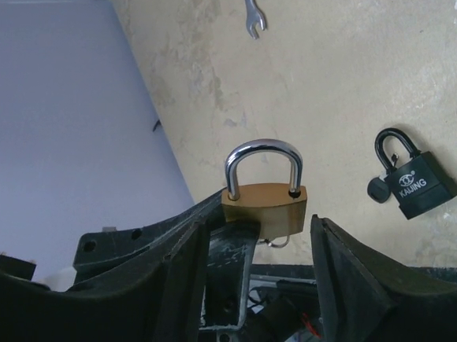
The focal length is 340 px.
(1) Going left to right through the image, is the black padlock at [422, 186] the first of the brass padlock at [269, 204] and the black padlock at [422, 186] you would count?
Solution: no
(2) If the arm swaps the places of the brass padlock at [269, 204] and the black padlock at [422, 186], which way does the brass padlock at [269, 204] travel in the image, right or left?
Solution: right
